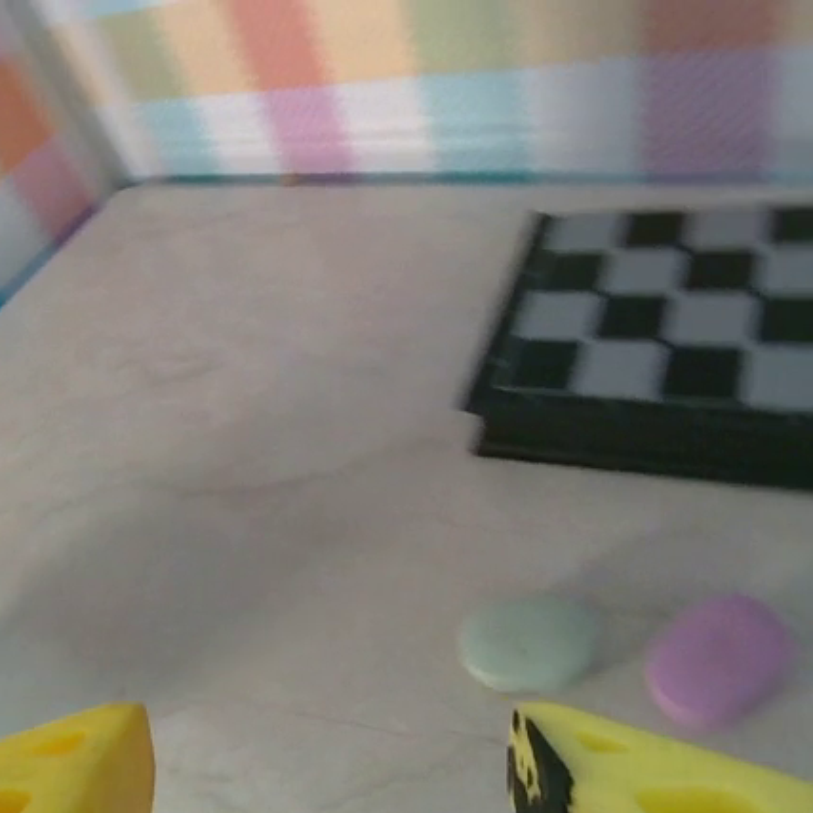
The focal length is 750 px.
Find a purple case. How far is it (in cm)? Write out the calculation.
Location: (726, 655)
Edges: (659, 703), (776, 615)
Span in pixels = √((776 − 659)² + (703 − 615)²) = 146 px
Actual span ≈ 6.1 cm
Depth = focal length × actual span ÷ span in pixels = 750 × 6.1 ÷ 146 = 31.3 cm
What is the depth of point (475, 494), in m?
0.42
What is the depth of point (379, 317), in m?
0.56
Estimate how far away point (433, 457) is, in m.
0.45
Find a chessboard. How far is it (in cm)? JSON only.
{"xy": [741, 343], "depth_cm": 37.8}
